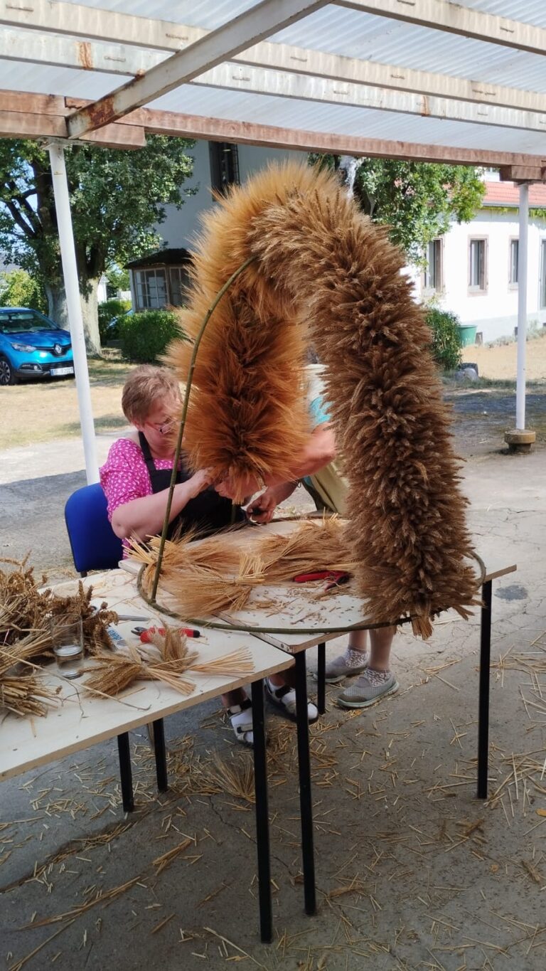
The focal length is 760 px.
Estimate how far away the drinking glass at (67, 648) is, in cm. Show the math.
Edges: (66, 619), (70, 678)
True size parallel to the image plane ≈ 14.0 cm
Apparent size = sqrt((70 - 66)^2 + (678 - 619)^2) = 59 px
Depth = focal length * true size / apparent size = 760 * 14.0 / 59 = 180.3 cm
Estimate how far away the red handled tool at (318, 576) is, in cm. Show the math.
Edges: (293, 577), (348, 581)
True size parallel to the image plane ≈ 15.7 cm
Apparent size = sqrt((348 - 293)^2 + (581 - 577)^2) = 55 px
Depth = focal length * true size / apparent size = 760 * 15.7 / 55 = 216.9 cm
